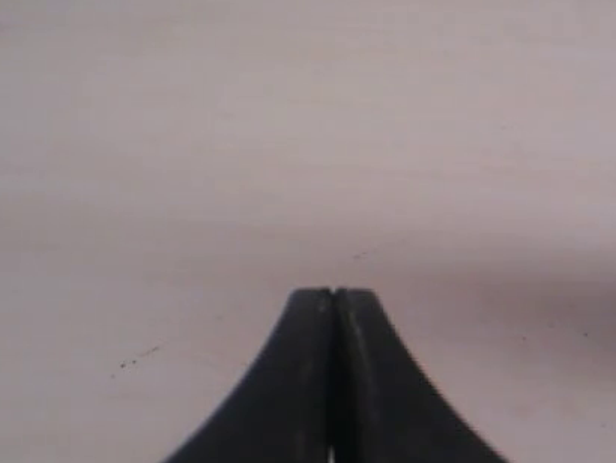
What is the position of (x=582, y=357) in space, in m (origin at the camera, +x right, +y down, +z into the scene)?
(0.123, 0.056, 0.337)

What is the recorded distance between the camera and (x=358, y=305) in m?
0.111

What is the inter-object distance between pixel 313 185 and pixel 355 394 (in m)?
0.349

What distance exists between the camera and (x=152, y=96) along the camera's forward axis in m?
0.511

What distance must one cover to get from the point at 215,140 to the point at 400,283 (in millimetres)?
166

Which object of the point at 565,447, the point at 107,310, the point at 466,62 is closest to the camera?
the point at 565,447

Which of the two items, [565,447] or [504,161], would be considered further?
[504,161]

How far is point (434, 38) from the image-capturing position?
1.888 feet

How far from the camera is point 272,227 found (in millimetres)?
406

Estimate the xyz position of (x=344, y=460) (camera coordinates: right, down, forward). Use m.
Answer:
(0.005, 0.028, 0.095)

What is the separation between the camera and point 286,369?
3.60 inches

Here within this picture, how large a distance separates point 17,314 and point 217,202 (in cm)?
11.8

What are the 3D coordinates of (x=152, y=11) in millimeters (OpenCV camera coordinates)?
(-132, -186, 616)

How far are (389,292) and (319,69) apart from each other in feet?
0.749

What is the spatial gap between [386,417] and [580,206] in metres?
0.366

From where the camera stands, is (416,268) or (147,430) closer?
(147,430)

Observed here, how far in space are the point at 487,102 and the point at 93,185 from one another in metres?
0.265

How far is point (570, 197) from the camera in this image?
1.383ft

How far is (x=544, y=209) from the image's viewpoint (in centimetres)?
41.4

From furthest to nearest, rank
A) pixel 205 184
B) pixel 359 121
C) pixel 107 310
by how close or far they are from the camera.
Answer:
pixel 359 121 > pixel 205 184 > pixel 107 310

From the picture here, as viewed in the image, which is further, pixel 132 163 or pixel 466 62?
pixel 466 62

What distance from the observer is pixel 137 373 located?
0.337m

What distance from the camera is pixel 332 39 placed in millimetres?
576
